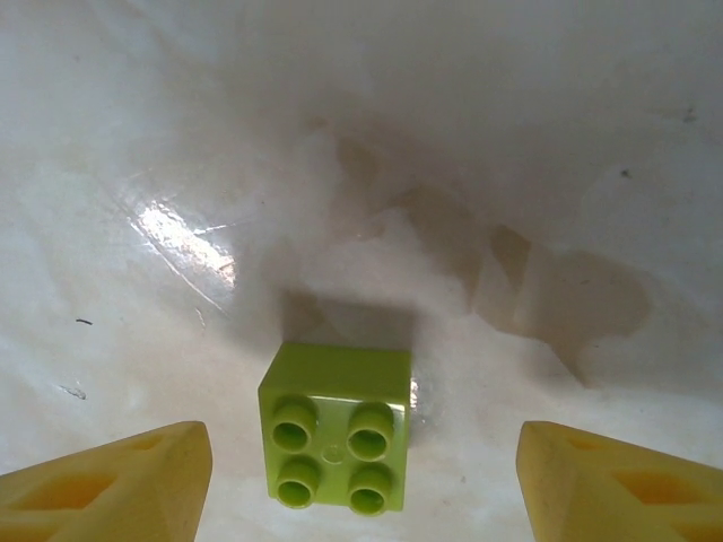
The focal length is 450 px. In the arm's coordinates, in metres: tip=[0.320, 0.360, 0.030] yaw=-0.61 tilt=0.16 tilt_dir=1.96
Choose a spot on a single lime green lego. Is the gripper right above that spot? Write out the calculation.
Single lime green lego: pixel (336, 427)
Where the gripper would land: (364, 443)
Error right in the image ~ -0.006 m
Error up in the image ~ 0.004 m
Image right, in the arm's axes = (cos(yaw), sin(yaw)) = (cos(-0.61), sin(-0.61)) = (0.820, -0.573)
Image up, in the arm's axes = (-sin(yaw), cos(yaw)) = (0.573, 0.820)
Move = error right * image right + error up * image up = -0.006 * (0.820, -0.573) + 0.004 * (0.573, 0.820) = (-0.003, 0.007) m
Goal = tip + move = (0.320, 0.360) + (-0.003, 0.007) = (0.317, 0.367) m
Length of the move = sqrt((-0.003)**2 + 0.007**2) = 0.008 m
Lined up (within 0.02 m)? 0.008 < 0.02, so yes
